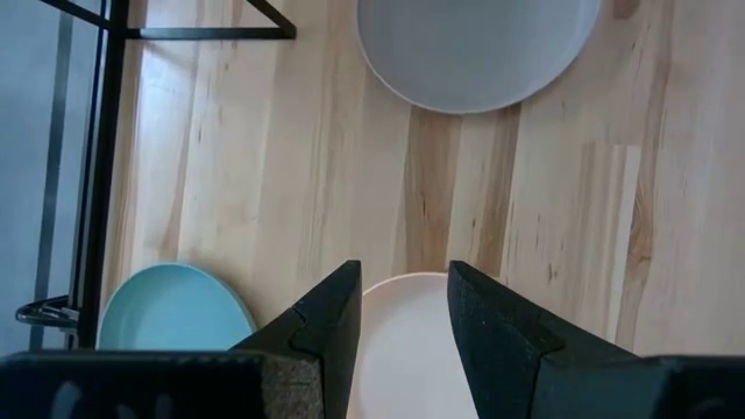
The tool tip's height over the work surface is 21.2 centimeters.
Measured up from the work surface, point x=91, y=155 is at 1.6 centimeters.
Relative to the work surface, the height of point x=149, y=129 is 0.0 centimeters.
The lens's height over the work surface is 32.0 centimeters.
